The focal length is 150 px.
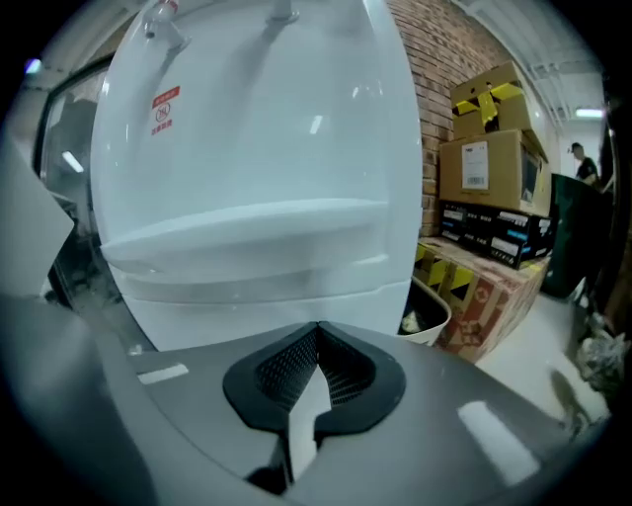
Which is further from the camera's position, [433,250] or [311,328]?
[433,250]

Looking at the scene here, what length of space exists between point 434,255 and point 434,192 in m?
0.280

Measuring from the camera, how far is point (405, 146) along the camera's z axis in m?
0.079

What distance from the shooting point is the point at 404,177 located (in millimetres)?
84

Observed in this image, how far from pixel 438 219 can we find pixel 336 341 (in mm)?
655

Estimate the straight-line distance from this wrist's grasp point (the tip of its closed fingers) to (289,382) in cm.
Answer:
4.5

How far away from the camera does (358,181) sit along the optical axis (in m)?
0.084

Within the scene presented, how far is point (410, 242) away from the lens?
0.096 metres

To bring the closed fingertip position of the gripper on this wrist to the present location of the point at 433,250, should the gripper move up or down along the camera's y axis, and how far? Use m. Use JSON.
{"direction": "up", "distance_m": 0.052}

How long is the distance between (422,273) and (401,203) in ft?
1.478

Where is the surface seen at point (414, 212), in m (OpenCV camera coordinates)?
(0.067, -0.026, 0.091)

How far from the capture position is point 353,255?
0.092m

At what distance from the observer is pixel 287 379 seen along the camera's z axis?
6.9 centimetres

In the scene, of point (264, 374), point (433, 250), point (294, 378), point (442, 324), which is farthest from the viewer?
point (433, 250)

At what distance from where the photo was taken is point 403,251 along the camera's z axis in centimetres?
9.7

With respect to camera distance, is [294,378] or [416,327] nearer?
[294,378]

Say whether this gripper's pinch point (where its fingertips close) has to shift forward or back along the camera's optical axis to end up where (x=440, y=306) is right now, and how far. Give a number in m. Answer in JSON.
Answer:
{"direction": "forward", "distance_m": 0.190}

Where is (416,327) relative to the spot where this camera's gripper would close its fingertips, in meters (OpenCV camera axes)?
(0.244, 0.133, 0.189)

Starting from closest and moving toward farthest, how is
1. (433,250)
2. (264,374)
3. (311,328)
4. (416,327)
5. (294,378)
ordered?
(264,374), (294,378), (311,328), (416,327), (433,250)

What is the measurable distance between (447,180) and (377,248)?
0.602m

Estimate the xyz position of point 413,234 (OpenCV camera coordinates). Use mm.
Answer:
(68, -11, 95)

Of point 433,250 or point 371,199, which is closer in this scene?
point 371,199

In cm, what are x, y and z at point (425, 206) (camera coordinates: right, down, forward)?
(41.6, -17.1, 49.2)

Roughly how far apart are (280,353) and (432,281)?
0.485 metres

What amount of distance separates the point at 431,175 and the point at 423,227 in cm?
20.9

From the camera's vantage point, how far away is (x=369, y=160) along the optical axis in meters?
0.081

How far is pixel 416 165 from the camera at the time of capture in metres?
0.082
